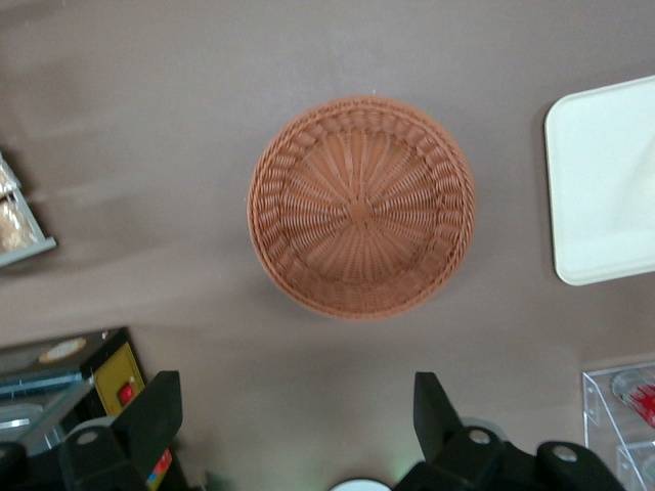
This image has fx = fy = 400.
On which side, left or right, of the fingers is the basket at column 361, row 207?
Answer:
right
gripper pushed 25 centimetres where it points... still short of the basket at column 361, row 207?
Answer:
yes
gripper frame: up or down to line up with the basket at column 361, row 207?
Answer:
up
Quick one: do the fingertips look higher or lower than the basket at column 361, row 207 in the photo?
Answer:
lower
